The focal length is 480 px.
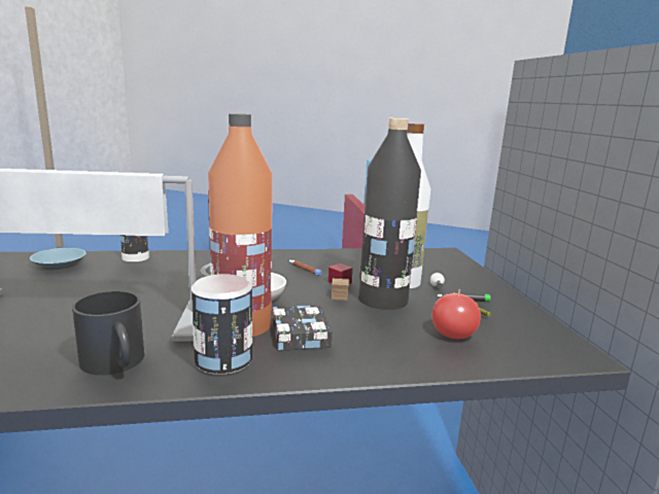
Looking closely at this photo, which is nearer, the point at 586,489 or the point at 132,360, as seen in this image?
the point at 132,360

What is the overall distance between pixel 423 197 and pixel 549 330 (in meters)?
0.303

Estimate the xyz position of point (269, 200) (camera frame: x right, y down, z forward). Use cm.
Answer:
(-8.3, -6.5, 66.3)

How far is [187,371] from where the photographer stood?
60.4 centimetres

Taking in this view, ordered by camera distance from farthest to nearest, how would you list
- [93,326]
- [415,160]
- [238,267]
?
[415,160] → [238,267] → [93,326]

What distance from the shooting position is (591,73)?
840 mm

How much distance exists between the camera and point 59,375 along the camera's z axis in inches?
22.95

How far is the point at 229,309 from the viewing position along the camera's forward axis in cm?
57.1

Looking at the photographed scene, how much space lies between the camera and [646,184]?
729 mm

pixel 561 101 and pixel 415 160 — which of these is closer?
pixel 415 160

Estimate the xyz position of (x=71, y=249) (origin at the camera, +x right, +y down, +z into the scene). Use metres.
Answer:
(-0.530, 0.005, 0.983)

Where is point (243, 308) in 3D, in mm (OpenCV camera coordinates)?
(-105, 75, 584)

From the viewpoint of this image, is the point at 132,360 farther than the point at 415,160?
No

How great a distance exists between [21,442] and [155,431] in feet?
1.198

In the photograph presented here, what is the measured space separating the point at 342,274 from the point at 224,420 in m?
0.850

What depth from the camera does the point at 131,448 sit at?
1356 mm

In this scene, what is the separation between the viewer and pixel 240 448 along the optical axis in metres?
1.376

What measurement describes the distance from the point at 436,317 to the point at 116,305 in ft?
1.470

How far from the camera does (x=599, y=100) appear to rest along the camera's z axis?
0.822 m

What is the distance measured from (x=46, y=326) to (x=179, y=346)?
209 millimetres

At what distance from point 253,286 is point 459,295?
0.995 feet

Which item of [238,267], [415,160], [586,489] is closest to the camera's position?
[238,267]

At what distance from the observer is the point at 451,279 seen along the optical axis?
37.95 inches
